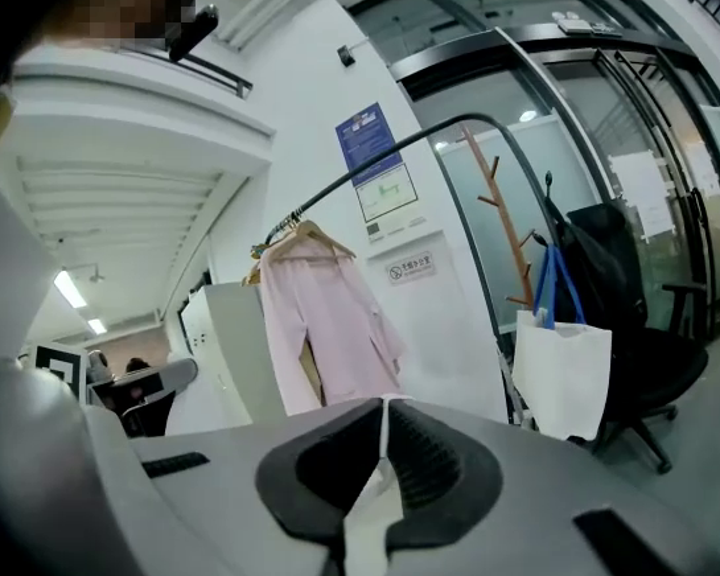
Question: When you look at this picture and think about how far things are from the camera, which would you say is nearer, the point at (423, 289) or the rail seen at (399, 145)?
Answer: rail seen at (399, 145)

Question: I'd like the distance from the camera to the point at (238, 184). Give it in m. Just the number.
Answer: 1.602

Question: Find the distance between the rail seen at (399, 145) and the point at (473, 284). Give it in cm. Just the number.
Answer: 65.1

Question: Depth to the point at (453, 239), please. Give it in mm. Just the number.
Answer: 846

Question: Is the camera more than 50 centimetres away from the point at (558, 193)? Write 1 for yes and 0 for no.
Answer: 1

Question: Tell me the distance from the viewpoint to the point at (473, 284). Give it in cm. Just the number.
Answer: 82.7

